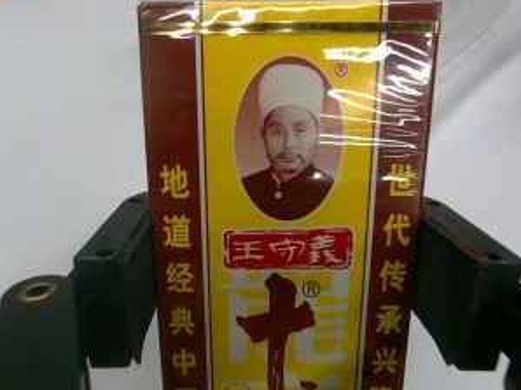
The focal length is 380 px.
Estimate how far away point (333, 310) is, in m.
0.079
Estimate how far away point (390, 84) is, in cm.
7.1
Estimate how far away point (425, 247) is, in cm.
7.7
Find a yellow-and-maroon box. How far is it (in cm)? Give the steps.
Location: (287, 84)
Edge pixels: (151, 202), (420, 202)
Apparent size = 420 − 151 = 269 px
Physical size ≈ 5.4 cm
Depth = focal length × physical size ÷ apparent size = 380 × 5.4 ÷ 269 = 7.6 cm
